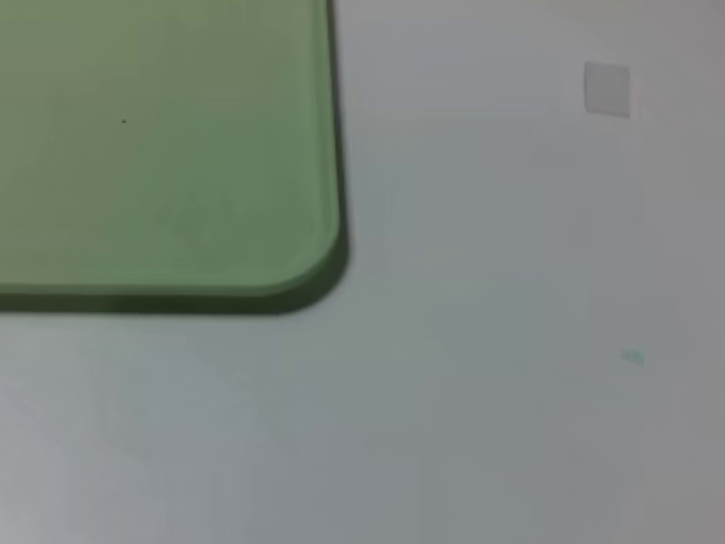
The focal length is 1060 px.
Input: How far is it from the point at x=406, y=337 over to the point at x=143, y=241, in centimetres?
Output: 10.8
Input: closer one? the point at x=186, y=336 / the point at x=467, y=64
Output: point at x=186, y=336
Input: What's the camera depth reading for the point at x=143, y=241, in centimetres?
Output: 41.1
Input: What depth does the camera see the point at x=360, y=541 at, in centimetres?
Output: 36.0
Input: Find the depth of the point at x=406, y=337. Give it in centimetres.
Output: 40.5
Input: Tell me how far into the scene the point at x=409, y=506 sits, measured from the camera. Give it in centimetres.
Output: 36.9
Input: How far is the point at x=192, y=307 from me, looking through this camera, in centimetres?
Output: 40.0
